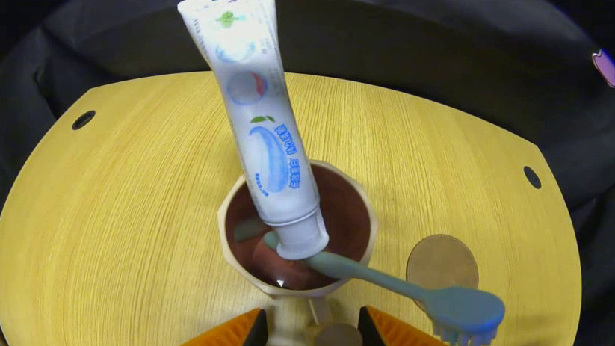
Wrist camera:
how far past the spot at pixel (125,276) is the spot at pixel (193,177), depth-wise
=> About 0.08 m further away.
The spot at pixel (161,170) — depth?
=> Looks like 0.25 m.
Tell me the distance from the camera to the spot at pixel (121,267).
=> It's roughly 0.17 m from the lens.
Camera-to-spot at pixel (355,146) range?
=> It's roughly 0.30 m from the lens.
